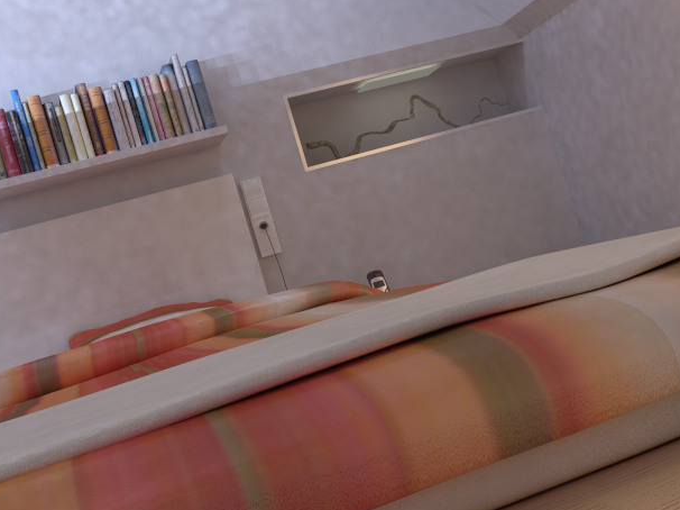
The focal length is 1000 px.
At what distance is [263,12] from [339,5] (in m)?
0.30

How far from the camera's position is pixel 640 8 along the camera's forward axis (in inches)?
125

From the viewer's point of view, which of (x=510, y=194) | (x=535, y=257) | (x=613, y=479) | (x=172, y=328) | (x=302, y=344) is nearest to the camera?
(x=613, y=479)

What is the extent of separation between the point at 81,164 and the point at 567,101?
181cm

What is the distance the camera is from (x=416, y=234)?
3802mm

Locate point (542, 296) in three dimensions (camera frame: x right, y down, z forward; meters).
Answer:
(0.18, 0.04, 0.86)

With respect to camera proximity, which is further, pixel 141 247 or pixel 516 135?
pixel 516 135

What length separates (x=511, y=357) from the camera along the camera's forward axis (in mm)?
739

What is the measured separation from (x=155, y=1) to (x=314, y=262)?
1.11 meters

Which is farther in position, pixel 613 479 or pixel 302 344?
pixel 302 344

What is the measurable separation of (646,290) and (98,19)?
10.2 feet

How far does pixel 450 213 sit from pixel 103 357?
1.80m

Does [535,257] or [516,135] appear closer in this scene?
[535,257]

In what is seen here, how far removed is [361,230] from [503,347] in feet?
9.84

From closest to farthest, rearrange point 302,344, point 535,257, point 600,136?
point 302,344, point 535,257, point 600,136

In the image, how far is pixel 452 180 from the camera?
3.86 m

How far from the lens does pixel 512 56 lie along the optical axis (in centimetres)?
410

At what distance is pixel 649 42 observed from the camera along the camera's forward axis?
3191 mm

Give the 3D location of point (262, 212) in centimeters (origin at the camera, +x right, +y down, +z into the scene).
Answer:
(-28, -15, 364)

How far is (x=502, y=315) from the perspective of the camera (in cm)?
86

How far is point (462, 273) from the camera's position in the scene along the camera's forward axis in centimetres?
383

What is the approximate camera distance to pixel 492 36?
395 centimetres

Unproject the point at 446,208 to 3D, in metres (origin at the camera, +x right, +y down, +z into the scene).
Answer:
(0.41, -0.18, 3.84)
